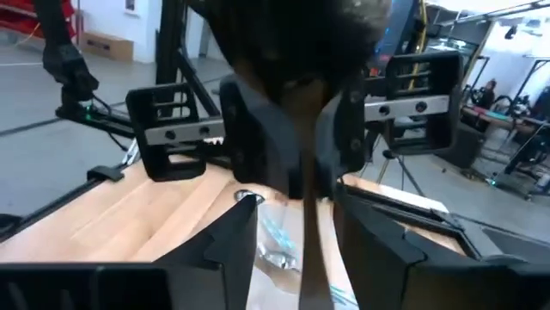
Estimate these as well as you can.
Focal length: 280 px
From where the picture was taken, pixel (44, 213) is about 40.5 centimeters away.
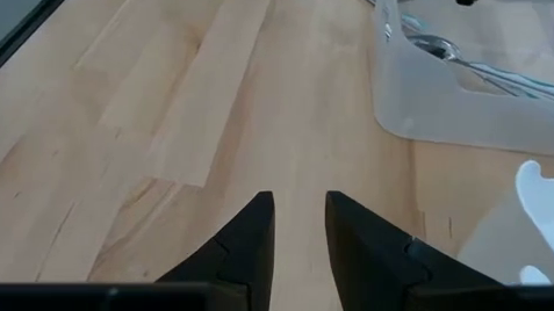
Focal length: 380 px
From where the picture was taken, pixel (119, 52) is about 31.8 centimeters away.
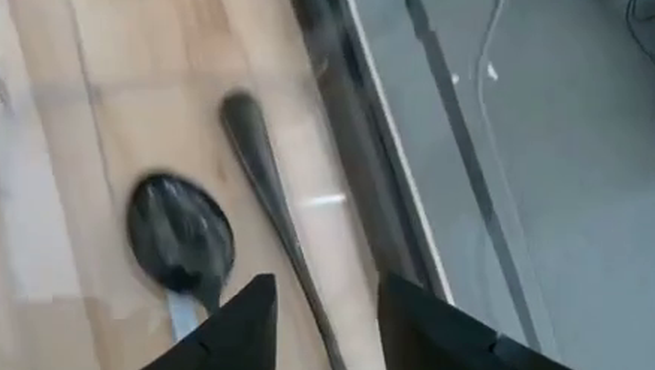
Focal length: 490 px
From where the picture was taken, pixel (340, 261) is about 23.5 centimeters away.
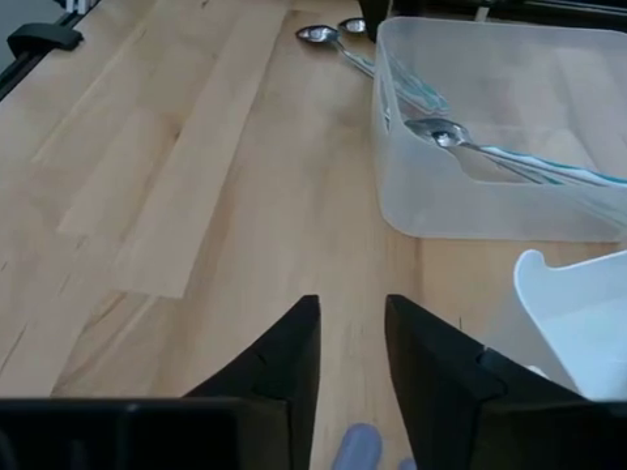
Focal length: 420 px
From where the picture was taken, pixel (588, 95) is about 39.4 centimeters away.
